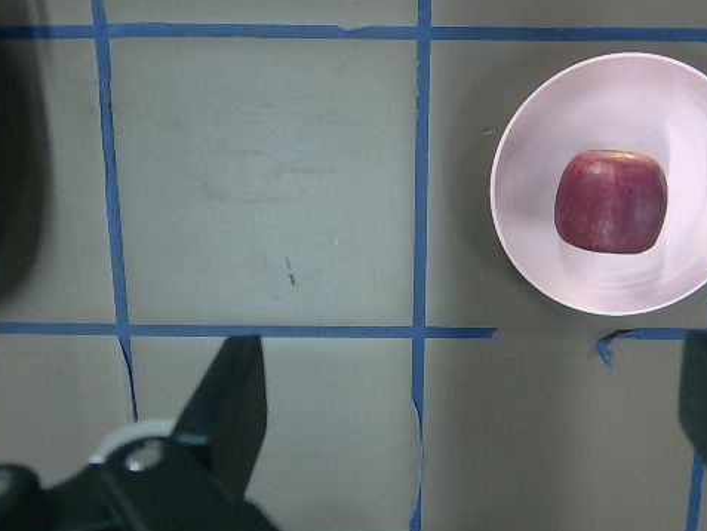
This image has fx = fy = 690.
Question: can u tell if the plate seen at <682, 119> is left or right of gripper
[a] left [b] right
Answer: b

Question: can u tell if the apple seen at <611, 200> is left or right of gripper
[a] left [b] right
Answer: b

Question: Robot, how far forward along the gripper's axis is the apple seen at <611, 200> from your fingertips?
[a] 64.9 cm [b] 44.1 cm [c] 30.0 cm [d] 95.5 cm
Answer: c

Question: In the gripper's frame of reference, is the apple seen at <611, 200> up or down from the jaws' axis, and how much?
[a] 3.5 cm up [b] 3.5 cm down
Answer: b

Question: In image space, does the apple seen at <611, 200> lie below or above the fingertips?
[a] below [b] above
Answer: b

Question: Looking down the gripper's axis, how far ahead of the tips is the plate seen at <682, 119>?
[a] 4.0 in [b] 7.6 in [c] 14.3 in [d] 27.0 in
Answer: c

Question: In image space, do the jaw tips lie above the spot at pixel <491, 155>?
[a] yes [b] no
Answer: b

